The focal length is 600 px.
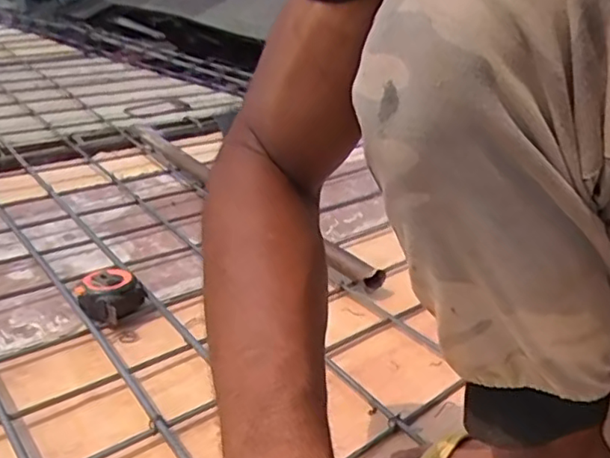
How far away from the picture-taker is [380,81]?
246 mm

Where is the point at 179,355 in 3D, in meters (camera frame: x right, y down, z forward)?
(-0.141, 0.141, 0.668)

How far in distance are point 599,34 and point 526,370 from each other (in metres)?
0.201

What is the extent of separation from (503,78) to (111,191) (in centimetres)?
98.0

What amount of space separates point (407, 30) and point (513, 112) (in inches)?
1.99

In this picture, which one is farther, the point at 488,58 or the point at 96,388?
the point at 96,388

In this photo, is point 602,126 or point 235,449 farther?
point 235,449

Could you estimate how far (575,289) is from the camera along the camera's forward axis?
0.900 ft

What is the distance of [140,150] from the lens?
126.8cm

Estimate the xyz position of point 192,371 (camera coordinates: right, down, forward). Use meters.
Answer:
(-0.124, 0.157, 0.656)

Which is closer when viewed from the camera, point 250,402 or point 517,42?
point 517,42

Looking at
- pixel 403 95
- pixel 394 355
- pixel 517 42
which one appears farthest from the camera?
pixel 394 355

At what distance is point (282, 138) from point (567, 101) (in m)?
0.150

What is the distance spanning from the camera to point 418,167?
249 millimetres

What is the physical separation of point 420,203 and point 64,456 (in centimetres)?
44.0

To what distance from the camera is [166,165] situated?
119.8cm

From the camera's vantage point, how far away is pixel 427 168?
24.8 centimetres

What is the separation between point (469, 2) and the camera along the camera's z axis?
212 mm

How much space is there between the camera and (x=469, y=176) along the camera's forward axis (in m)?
0.244

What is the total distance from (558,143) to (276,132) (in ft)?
0.487

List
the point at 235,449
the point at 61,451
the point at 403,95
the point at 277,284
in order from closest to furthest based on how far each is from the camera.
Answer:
the point at 403,95
the point at 235,449
the point at 277,284
the point at 61,451

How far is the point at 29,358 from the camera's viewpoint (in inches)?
25.80

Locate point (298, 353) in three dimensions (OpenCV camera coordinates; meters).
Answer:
(-0.003, 0.060, 0.286)
